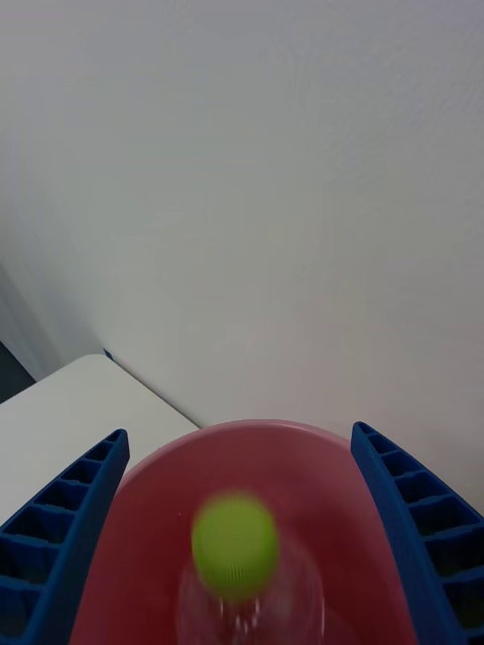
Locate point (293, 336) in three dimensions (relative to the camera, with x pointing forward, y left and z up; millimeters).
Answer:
(310, -44, -8)

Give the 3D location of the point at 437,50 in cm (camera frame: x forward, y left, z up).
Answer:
(15.6, -7.9, 11.0)

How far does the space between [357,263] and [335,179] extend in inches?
1.97

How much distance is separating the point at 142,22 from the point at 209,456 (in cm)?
28.0

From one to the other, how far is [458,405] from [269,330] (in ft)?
0.48

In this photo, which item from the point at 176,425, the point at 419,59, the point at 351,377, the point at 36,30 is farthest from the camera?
the point at 176,425

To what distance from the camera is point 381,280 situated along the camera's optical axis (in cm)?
22.9

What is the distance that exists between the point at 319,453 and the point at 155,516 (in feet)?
0.33

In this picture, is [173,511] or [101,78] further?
[101,78]

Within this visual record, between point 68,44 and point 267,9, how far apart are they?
0.710 feet

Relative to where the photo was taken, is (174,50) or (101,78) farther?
(101,78)

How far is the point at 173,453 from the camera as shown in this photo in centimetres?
22.0

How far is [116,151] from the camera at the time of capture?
0.35 metres

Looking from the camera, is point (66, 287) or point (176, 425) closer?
point (176, 425)

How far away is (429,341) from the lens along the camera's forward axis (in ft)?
0.75

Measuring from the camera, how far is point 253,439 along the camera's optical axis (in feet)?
0.74

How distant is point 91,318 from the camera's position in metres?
0.65

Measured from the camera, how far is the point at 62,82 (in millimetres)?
360

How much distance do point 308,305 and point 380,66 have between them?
15.0 cm

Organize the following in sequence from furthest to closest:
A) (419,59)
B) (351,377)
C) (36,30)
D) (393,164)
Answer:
(36,30) → (351,377) → (393,164) → (419,59)

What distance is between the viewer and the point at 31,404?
23.53 inches

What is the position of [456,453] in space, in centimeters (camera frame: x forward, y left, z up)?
(25.4, -14.1, -8.3)

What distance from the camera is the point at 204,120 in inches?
10.31
